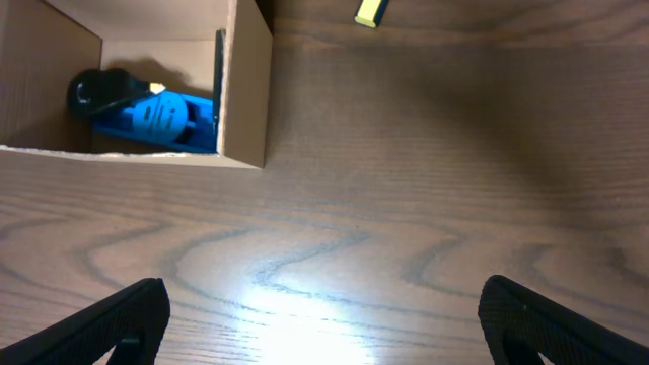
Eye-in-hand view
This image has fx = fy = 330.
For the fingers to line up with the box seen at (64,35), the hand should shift 0.24m to the left.
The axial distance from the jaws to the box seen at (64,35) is 0.26m.
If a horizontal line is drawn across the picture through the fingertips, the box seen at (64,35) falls above it.
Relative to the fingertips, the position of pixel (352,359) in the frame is lower.
